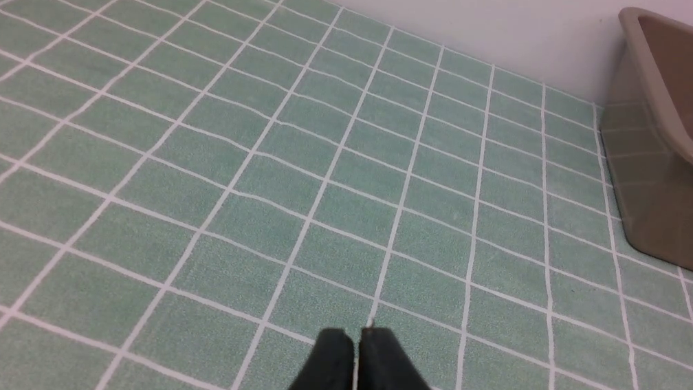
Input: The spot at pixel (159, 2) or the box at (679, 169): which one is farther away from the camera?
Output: The spot at pixel (159, 2).
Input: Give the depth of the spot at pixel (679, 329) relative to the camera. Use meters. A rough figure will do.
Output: 0.36 m.
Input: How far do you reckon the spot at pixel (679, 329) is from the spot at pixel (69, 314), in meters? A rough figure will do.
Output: 0.33 m.
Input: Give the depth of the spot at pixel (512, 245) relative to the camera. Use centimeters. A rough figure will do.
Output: 37 cm.
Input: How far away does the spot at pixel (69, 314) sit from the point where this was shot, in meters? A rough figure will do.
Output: 0.25 m.
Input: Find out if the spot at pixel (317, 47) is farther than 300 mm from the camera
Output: Yes.
